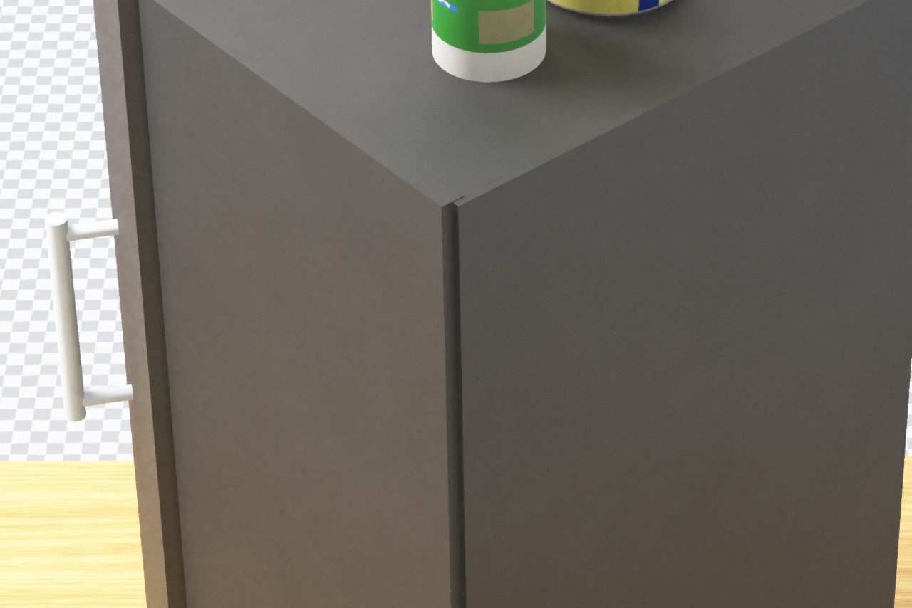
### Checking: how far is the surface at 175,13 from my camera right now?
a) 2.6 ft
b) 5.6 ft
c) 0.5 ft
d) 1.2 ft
b

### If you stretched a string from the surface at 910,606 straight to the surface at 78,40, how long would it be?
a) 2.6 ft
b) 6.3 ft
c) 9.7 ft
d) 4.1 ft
b

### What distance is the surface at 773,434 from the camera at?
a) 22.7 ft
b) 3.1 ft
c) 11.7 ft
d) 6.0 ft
d

